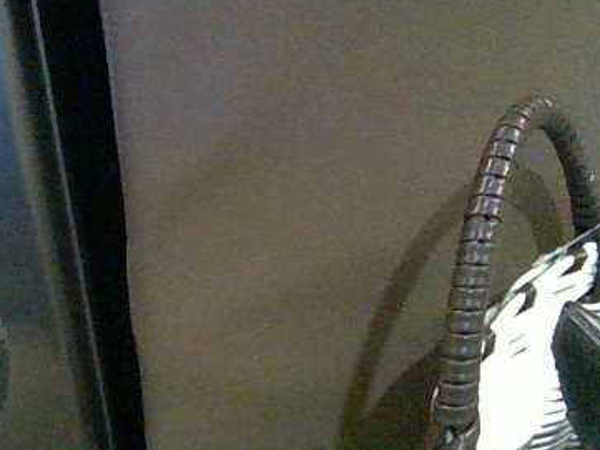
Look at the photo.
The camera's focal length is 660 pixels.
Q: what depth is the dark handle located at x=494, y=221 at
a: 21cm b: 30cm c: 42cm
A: a
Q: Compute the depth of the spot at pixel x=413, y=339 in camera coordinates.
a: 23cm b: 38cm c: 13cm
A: b
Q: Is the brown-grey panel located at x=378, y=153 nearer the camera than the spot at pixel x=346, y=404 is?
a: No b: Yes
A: b
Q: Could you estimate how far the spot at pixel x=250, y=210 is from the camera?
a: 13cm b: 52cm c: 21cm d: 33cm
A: d
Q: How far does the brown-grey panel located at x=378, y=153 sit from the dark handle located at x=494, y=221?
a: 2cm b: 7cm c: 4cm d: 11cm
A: d
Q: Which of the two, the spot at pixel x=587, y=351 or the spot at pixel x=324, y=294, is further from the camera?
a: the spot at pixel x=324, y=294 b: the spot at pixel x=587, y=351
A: a
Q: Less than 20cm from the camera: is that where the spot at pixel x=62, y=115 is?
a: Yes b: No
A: b
